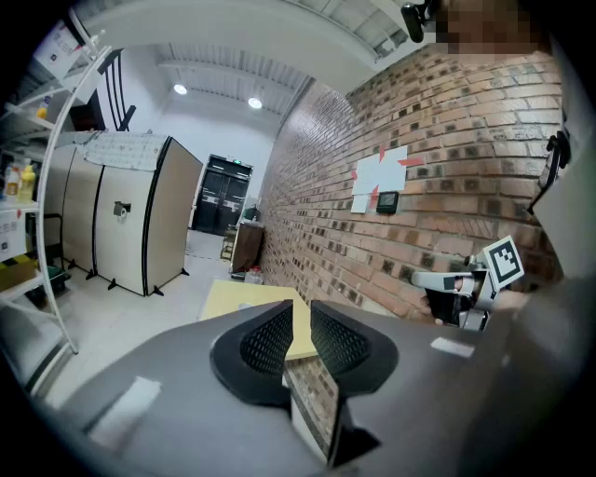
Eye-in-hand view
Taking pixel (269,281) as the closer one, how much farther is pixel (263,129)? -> 339 cm
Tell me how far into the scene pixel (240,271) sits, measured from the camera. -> 228 cm
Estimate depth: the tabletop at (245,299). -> 75 cm
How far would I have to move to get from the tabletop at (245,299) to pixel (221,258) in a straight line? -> 288 cm
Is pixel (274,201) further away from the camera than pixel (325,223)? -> yes
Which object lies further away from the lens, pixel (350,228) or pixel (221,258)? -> pixel (221,258)
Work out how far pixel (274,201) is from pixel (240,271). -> 138 cm
